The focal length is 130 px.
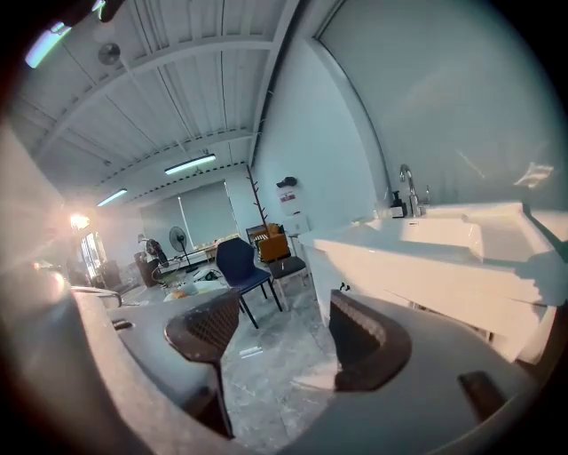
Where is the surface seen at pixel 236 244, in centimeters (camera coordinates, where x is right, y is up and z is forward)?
(-54.8, -23.9, 148.8)

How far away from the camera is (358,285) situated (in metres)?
0.476

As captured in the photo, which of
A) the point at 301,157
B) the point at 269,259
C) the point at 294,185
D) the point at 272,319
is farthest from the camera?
the point at 269,259

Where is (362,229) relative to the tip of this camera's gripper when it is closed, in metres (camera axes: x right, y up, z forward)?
(0.486, 0.019, 0.643)

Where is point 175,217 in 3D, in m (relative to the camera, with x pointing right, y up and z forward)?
(-3.535, 0.222, 3.657)

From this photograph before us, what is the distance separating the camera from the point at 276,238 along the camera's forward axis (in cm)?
240.2

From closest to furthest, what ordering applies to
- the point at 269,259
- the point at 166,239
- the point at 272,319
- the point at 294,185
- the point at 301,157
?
the point at 272,319 → the point at 301,157 → the point at 294,185 → the point at 269,259 → the point at 166,239

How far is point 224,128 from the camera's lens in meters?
2.334

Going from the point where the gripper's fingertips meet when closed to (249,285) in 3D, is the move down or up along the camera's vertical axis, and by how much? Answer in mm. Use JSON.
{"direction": "down", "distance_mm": 518}

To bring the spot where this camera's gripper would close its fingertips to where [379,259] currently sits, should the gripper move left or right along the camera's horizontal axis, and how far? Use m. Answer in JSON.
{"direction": "right", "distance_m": 0.294}

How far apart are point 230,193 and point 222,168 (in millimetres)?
887

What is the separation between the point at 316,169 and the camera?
1.303 m

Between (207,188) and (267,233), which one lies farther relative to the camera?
(207,188)

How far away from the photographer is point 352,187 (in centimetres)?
94.0

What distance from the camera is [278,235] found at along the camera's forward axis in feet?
7.985

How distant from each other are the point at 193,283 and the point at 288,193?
2165 mm

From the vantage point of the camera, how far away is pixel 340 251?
0.520 m

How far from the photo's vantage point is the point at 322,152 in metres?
1.129

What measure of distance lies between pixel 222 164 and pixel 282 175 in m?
2.840

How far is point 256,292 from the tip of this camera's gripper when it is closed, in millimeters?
1879

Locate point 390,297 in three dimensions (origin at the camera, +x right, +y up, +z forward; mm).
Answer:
(344, -235, 331)

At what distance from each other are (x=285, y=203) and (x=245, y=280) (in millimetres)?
1090

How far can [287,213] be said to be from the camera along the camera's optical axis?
184.2cm

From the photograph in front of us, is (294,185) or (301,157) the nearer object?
(301,157)

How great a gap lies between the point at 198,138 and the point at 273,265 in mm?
3001

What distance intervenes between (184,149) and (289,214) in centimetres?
257.9

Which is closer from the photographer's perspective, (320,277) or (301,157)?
(320,277)
